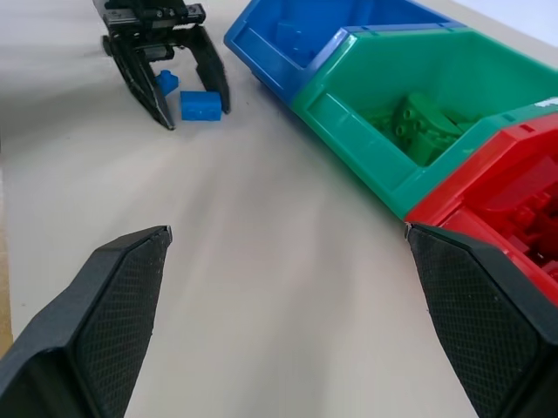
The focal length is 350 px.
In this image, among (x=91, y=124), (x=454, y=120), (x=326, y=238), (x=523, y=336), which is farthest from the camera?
(x=454, y=120)

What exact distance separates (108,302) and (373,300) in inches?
5.74

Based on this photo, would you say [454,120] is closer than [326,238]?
No

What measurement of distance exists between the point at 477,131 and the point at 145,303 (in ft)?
0.589

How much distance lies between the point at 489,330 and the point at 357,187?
18.0 centimetres

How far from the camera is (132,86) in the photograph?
25.1cm

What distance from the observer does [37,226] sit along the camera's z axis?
17.8 centimetres

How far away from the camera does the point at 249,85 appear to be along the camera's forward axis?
31.8cm

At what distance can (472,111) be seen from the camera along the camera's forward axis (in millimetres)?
296

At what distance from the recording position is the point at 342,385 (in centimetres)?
14.7

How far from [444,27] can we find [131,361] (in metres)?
0.325

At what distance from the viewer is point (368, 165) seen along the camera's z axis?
0.693 feet

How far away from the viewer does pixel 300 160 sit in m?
0.252

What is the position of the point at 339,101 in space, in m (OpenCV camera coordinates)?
(0.044, -0.072, 0.233)

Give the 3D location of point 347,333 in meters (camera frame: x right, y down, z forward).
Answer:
(0.035, 0.060, 0.165)

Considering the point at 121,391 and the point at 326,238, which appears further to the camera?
the point at 326,238

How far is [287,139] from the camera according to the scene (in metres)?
0.268

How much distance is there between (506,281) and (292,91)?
0.214 metres

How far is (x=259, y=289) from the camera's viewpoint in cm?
17.5

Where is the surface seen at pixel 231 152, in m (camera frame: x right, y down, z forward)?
(-0.030, -0.039, 0.247)

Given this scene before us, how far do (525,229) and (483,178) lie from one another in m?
0.044

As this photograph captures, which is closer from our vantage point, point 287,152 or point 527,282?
point 527,282

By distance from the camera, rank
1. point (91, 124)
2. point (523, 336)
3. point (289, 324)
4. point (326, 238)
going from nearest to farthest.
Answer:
point (523, 336) → point (289, 324) → point (326, 238) → point (91, 124)
